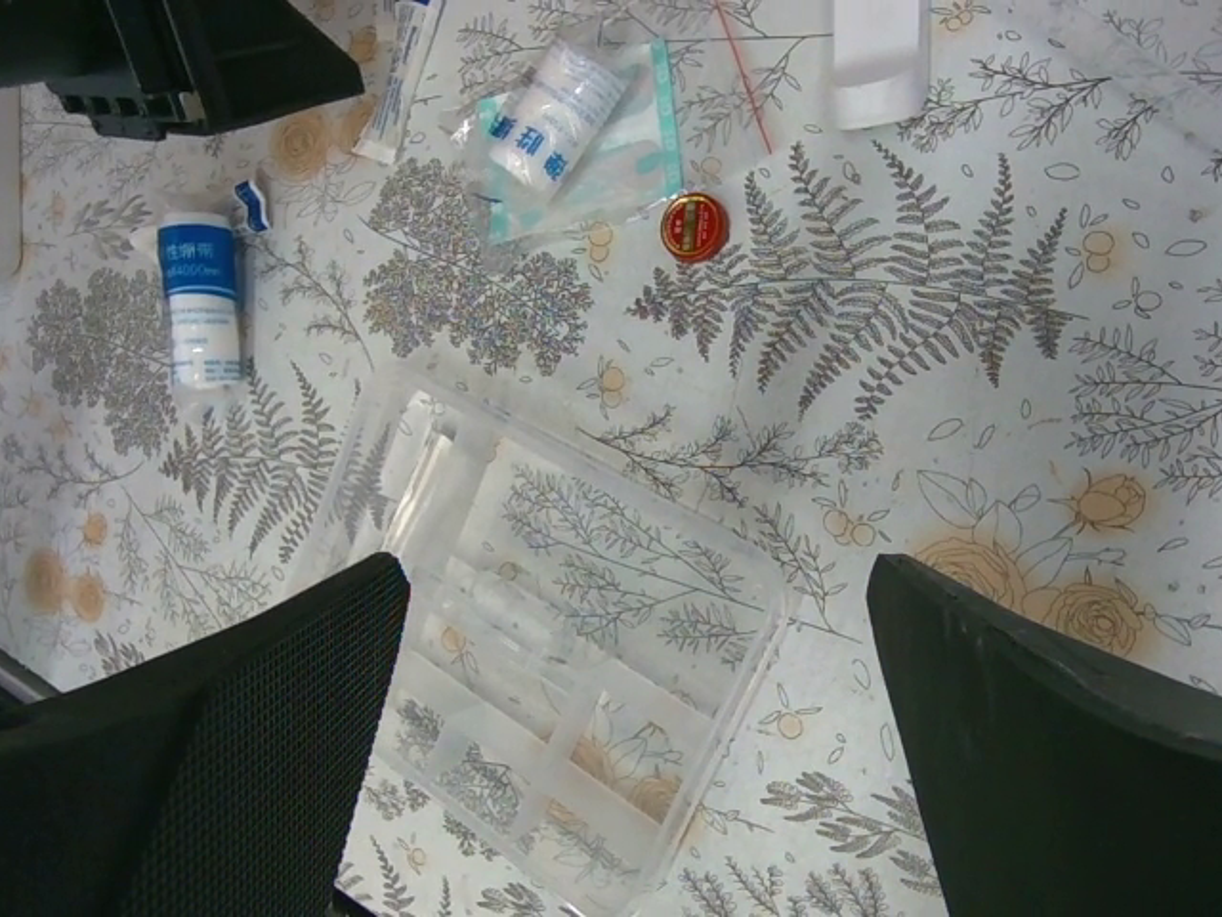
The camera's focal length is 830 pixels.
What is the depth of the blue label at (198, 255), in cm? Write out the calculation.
Real size: about 3.3 cm
Endpoints: (198, 224), (198, 293)
Apparent size = 293 - 224 = 69 px
Depth = focal length * real size / apparent size = 830 * 3.3 / 69 = 39.7 cm
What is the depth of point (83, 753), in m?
0.07
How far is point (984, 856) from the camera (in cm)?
10.2
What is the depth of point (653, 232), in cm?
33.0
